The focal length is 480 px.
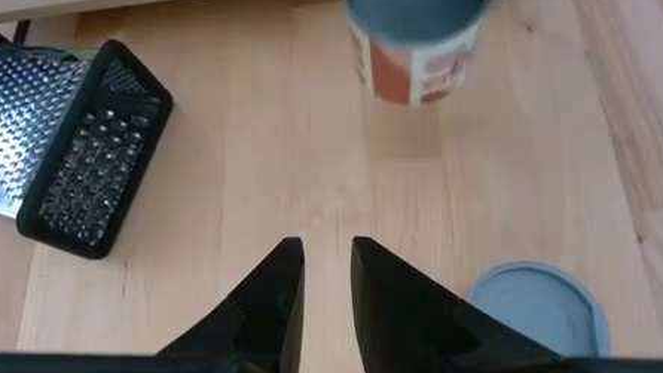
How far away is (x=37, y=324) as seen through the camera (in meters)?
0.301

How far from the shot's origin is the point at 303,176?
0.313 m

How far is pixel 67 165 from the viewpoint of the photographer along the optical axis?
261 millimetres

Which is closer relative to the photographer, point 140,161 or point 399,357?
point 399,357

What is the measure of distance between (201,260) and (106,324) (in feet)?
0.240

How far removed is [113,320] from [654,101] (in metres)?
0.355

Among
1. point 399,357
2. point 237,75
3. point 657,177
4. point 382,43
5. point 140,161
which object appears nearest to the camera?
point 399,357

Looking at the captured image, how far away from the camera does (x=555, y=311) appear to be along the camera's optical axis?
244 mm

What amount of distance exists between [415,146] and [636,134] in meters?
0.125

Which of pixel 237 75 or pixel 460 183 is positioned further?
pixel 237 75

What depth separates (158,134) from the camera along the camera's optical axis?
33.4cm

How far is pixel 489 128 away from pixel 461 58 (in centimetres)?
9.4

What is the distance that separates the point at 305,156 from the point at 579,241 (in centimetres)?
16.5

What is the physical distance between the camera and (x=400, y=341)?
75 mm

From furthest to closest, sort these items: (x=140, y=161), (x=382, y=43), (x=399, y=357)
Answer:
1. (x=140, y=161)
2. (x=382, y=43)
3. (x=399, y=357)

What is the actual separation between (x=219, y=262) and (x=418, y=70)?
16.9 centimetres

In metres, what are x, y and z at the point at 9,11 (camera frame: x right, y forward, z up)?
(-0.247, 0.339, 0.135)

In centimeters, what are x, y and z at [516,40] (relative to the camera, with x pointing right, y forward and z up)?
(12.0, 32.7, 9.6)

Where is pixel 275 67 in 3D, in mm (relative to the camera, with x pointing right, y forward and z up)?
(-41, 344, 86)

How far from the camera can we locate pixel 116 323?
0.968ft

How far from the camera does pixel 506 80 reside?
31.8 centimetres

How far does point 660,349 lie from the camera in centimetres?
25.9

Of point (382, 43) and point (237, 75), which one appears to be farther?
point (237, 75)
